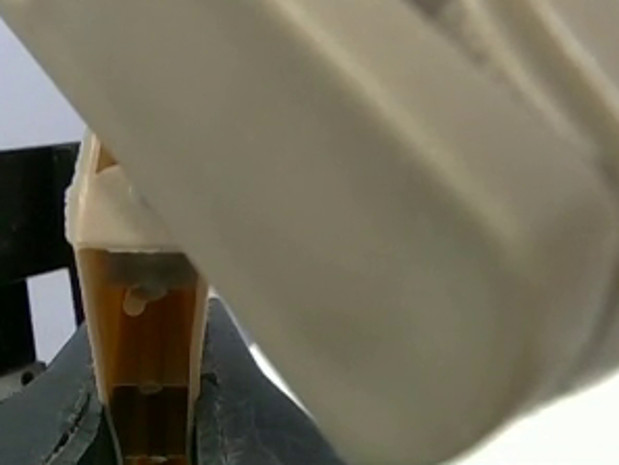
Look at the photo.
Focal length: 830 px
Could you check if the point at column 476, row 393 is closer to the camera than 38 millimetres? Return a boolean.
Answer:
false
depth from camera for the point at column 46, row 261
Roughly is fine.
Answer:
316 millimetres
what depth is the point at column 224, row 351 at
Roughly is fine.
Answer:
114 millimetres
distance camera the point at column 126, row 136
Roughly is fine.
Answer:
75 millimetres
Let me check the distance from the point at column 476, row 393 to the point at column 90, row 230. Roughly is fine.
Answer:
48 millimetres
